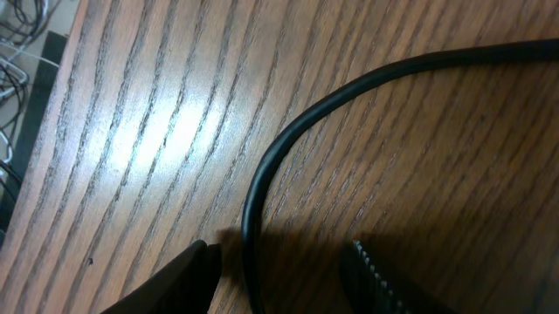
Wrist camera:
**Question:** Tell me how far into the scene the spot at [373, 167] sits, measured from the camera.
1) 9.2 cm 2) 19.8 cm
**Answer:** 1)

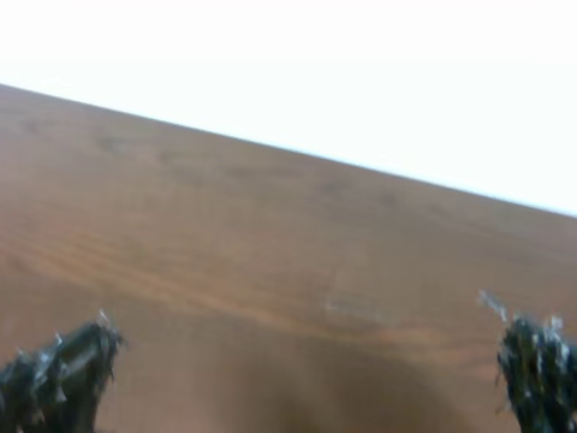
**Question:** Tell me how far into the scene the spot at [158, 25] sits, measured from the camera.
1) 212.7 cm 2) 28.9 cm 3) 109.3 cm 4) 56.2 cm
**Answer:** 4)

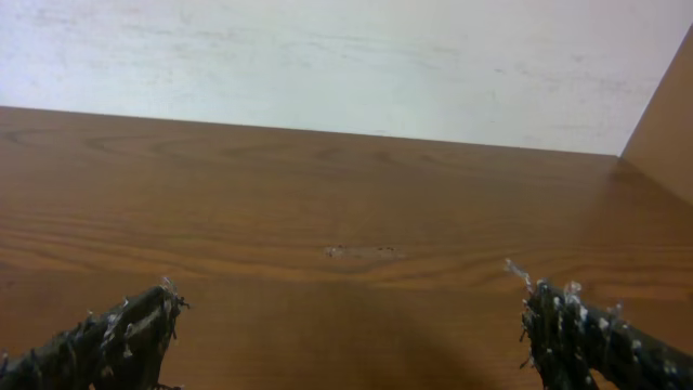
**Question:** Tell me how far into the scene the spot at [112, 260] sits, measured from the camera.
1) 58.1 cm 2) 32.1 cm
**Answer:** 2)

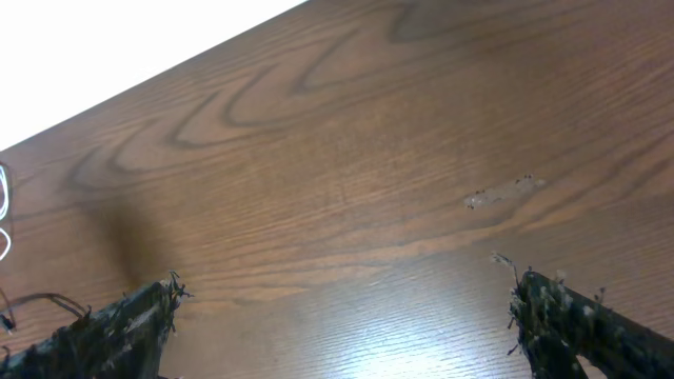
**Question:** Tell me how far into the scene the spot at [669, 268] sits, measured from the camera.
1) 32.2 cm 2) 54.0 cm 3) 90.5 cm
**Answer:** 1)

